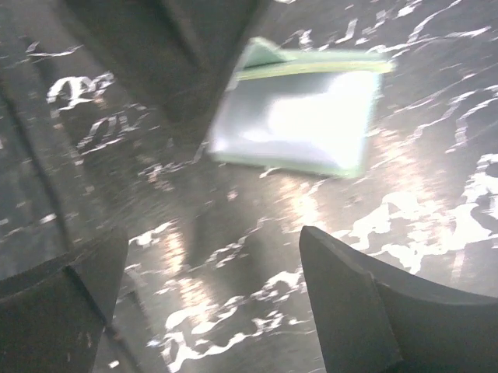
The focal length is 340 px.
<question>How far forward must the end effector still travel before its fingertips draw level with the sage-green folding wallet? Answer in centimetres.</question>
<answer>12.3cm</answer>
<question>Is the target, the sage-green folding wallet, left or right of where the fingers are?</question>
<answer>right</answer>
